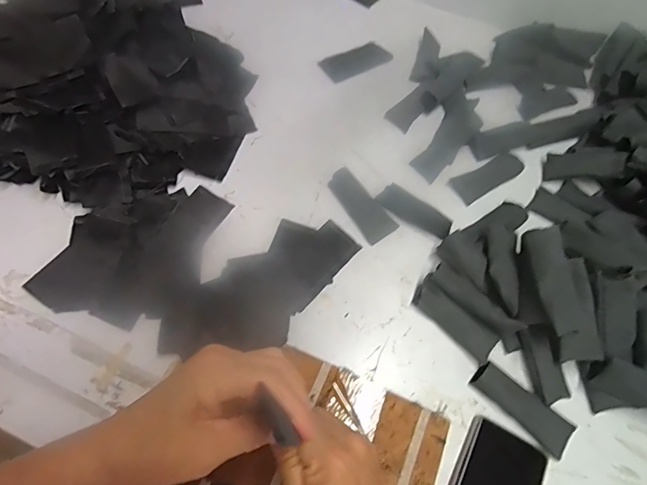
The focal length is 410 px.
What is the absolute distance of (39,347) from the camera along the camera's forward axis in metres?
0.43

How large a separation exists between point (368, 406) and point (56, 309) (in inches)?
13.65

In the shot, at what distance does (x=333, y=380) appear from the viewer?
1.380ft

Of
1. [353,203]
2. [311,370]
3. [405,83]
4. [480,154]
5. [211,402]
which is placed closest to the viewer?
[211,402]

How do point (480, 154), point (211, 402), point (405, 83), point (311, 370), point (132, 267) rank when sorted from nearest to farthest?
1. point (211, 402)
2. point (311, 370)
3. point (132, 267)
4. point (480, 154)
5. point (405, 83)

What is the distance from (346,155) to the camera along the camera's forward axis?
0.58 metres

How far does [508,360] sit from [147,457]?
0.39m

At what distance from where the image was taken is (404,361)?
0.45 meters

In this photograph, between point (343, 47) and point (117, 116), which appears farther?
point (343, 47)

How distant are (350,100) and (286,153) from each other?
141 mm

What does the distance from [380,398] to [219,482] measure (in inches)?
6.64

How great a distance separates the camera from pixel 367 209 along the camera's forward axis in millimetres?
531

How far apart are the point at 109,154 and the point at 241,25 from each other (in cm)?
36.5

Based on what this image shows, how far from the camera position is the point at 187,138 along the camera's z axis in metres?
0.54

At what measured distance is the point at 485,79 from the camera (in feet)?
2.20

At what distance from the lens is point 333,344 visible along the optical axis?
44.8 centimetres

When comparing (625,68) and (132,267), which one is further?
(625,68)

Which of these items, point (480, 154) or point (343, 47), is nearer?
point (480, 154)

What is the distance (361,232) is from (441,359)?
17.6 centimetres

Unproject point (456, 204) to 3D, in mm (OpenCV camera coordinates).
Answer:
(177, -51, 553)

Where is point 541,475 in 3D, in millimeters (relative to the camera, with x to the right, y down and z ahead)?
(209, 223, 395)

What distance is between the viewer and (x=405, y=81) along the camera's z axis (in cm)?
65.4

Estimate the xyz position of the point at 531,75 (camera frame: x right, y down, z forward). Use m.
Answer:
(0.339, -0.272, 0.672)
